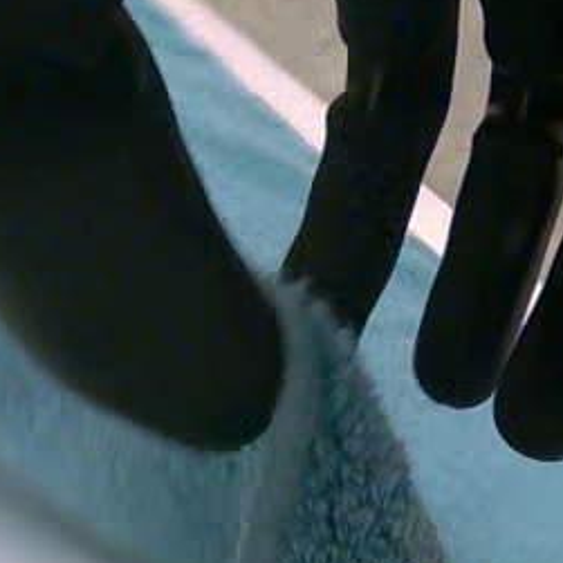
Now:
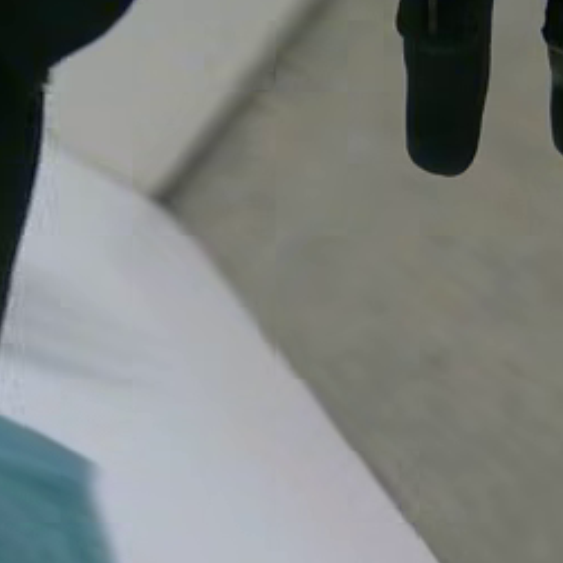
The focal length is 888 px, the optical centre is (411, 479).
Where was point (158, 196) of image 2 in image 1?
out of view
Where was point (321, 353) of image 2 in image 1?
out of view
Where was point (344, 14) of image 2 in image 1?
out of view
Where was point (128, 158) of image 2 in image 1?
out of view
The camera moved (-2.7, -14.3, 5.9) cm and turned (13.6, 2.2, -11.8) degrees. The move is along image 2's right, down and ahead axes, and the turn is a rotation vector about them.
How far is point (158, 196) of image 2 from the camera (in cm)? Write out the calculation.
Match in image 1: out of view, so can't triangulate
Estimated depth ≈ 86.2 cm
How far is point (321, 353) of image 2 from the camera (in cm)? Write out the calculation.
Match in image 1: out of view, so can't triangulate
Estimated depth ≈ 75.6 cm
